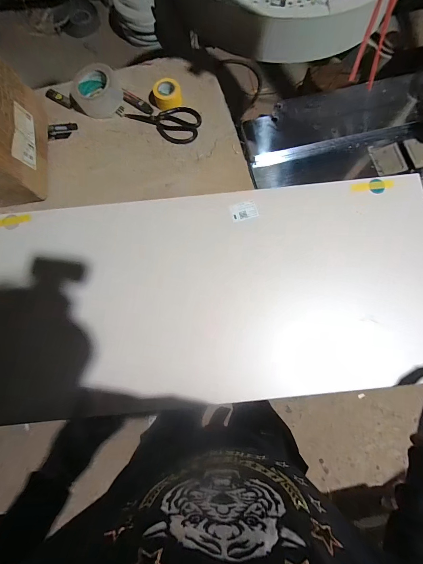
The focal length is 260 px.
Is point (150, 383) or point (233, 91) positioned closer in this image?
point (150, 383)

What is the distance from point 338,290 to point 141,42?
227.8 cm

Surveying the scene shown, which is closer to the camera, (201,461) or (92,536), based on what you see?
(201,461)

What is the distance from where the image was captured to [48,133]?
2.063ft

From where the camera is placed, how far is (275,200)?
580 millimetres

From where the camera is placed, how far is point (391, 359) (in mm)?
554

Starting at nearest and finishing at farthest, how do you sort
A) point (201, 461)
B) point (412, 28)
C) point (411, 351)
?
point (201, 461) < point (411, 351) < point (412, 28)

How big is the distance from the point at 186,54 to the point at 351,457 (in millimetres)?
1927

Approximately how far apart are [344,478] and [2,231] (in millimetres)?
1725

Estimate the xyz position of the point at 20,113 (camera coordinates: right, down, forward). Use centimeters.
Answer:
(-40.2, -35.5, 54.6)

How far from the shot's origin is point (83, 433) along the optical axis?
0.481m

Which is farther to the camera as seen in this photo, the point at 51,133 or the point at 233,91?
the point at 233,91

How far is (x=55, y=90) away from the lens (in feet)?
2.198

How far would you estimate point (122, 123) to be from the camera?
25.56 inches

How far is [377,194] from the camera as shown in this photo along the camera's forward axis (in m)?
0.576

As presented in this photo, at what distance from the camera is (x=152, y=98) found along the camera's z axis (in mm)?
654

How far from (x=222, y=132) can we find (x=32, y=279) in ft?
1.822

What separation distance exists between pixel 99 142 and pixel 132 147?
85 millimetres

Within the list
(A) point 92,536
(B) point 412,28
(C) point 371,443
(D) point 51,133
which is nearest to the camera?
(A) point 92,536

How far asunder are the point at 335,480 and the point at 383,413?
0.419 m

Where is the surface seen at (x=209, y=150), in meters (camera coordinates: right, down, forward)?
(-0.005, -0.315, 0.623)

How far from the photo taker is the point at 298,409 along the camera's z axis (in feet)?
4.521

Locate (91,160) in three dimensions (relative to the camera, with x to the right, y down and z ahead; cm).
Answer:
(-29.0, -29.4, 62.7)
